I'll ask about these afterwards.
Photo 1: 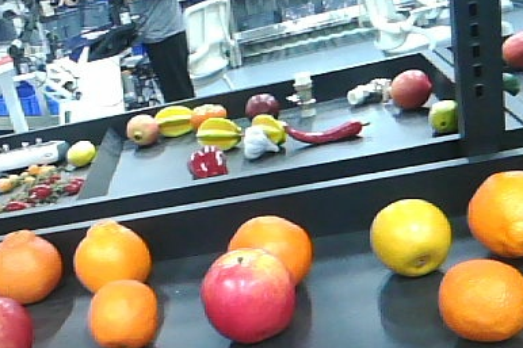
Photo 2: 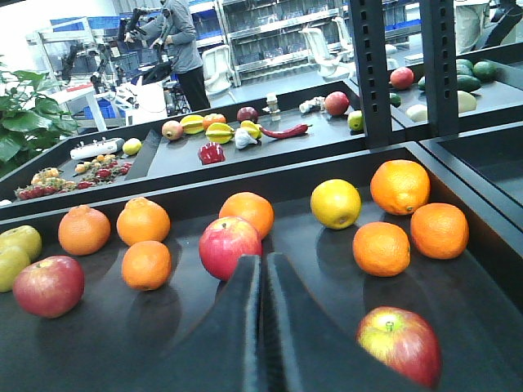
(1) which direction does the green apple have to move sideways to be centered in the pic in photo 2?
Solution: right
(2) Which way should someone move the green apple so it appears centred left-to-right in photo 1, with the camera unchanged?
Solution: left
